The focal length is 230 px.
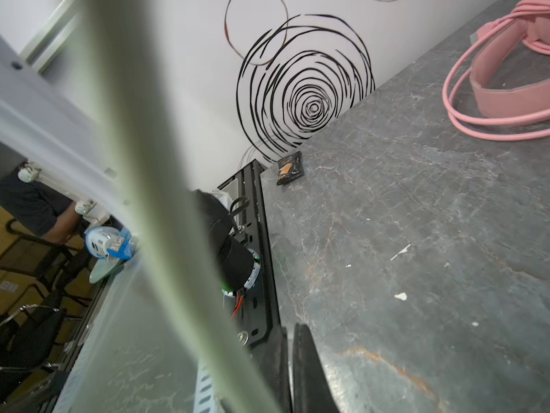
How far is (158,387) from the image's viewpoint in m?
0.332

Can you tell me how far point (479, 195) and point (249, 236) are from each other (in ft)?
1.025

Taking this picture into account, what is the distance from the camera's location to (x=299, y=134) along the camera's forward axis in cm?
57.0

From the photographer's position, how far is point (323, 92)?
0.521 m

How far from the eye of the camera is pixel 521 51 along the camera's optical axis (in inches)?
11.70

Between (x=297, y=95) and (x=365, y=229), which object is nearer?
(x=365, y=229)

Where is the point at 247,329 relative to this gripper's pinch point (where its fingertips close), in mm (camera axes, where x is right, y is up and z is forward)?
(-38, -92, 193)

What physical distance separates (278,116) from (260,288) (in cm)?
37.7

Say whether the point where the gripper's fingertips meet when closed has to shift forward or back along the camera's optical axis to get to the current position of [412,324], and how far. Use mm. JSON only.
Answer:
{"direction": "forward", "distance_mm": 103}

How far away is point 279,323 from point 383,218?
0.174 meters

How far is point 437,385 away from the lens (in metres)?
0.167

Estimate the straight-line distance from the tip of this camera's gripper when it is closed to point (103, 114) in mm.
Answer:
111

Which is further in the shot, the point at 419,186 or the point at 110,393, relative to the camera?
the point at 110,393

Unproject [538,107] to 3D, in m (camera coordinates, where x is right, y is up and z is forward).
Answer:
(0.252, 0.089, 0.205)

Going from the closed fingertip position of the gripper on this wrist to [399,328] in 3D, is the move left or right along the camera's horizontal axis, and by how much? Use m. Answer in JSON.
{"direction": "right", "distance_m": 0.109}

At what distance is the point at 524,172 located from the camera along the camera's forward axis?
21.2 cm

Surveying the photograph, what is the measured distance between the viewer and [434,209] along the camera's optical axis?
245mm

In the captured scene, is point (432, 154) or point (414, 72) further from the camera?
point (414, 72)

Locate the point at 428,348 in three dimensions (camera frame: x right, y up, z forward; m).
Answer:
(0.126, -0.109, 0.182)

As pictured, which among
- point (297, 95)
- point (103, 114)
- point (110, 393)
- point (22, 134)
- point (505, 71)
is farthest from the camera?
point (297, 95)

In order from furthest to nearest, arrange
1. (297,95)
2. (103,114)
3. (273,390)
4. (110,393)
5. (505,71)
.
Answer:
(297,95) → (110,393) → (505,71) → (103,114) → (273,390)

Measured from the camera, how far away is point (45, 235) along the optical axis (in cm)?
122.6

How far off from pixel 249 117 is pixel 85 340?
2.013ft

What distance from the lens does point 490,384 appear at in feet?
0.497

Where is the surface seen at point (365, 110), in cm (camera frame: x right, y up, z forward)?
(17.7, 17.4, 43.4)

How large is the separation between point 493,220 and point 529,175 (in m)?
0.058

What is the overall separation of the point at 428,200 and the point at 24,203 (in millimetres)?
1605
